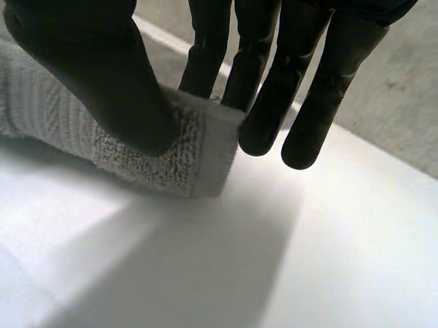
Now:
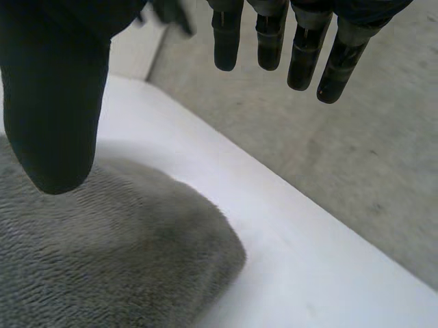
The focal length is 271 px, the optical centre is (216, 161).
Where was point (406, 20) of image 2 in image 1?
out of view
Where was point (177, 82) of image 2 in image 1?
out of view
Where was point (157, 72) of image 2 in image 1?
out of view
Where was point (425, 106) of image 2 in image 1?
out of view
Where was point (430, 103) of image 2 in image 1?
out of view
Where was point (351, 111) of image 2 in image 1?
out of view
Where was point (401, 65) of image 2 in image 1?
out of view
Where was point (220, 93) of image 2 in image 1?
out of view
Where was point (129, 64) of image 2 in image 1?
out of view
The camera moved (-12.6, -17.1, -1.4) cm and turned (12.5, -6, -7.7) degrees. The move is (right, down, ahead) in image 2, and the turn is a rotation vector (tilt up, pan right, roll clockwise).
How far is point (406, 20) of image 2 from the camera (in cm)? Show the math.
Same point in image 1: out of view, so can't triangulate
Depth by eye: about 52.1 cm
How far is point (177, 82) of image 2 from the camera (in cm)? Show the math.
Same point in image 1: out of view, so can't triangulate
Depth by eye: about 85.4 cm
